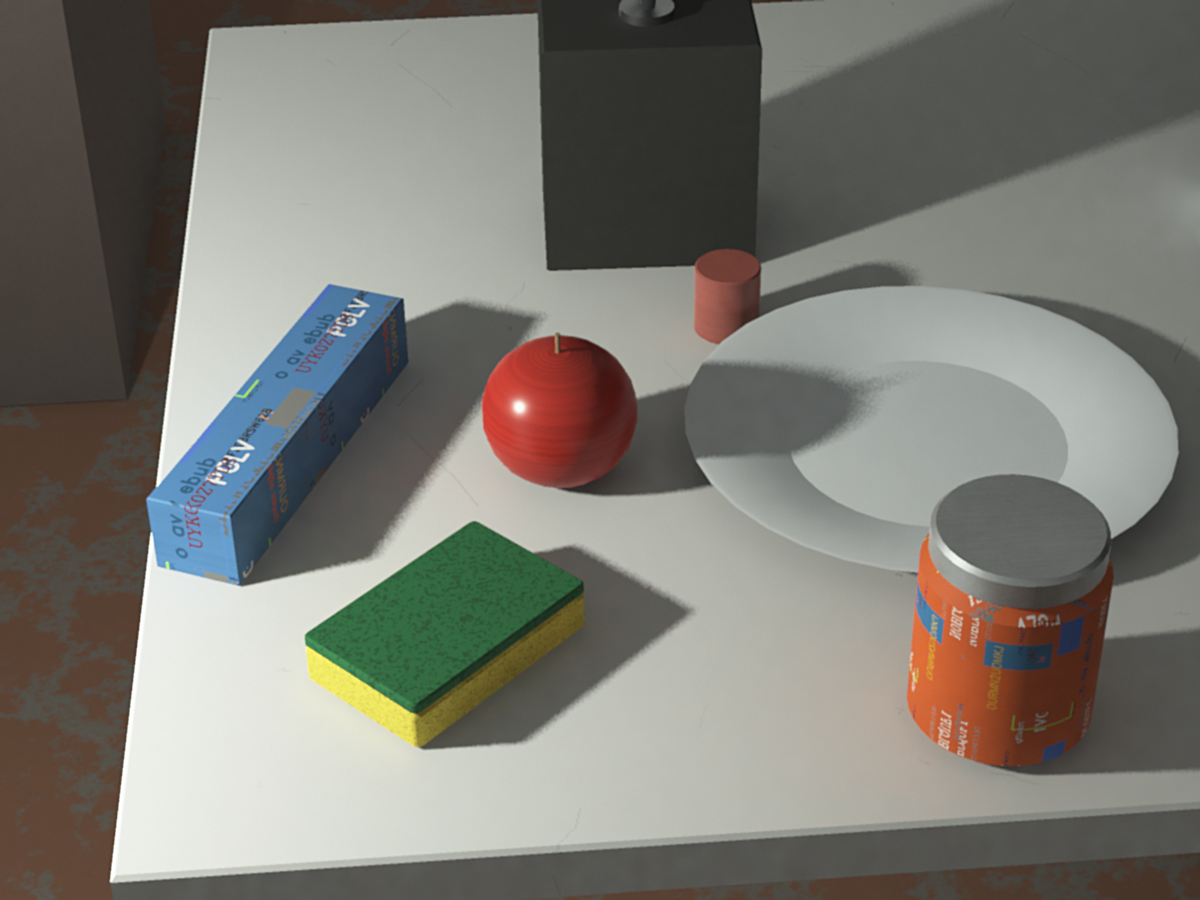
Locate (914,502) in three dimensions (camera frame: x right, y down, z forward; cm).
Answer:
(14.9, 2.5, 109.8)

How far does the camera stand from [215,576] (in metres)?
1.060

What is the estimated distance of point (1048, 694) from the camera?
93.1 cm

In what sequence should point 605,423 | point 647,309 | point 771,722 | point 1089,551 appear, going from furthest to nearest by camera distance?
point 647,309 → point 605,423 → point 771,722 → point 1089,551

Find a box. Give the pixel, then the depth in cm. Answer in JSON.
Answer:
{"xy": [278, 435], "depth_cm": 108.4}

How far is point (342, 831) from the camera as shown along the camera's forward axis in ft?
3.069

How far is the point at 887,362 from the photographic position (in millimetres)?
1191

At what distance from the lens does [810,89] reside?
4.719ft

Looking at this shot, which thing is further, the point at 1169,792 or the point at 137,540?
the point at 137,540

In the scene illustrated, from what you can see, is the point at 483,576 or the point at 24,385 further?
the point at 24,385

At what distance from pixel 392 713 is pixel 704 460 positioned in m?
0.218

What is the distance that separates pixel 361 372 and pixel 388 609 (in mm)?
178

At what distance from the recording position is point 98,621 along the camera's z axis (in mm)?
2194

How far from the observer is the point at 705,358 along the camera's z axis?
3.948ft

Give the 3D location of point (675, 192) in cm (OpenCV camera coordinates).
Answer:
(4.1, -13.8, 124.5)

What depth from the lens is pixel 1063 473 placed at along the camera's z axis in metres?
1.115

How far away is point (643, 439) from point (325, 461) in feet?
0.514

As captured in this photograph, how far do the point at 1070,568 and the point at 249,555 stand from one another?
0.378 metres

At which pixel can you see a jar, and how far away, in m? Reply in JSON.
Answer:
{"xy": [1010, 619], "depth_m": 0.909}
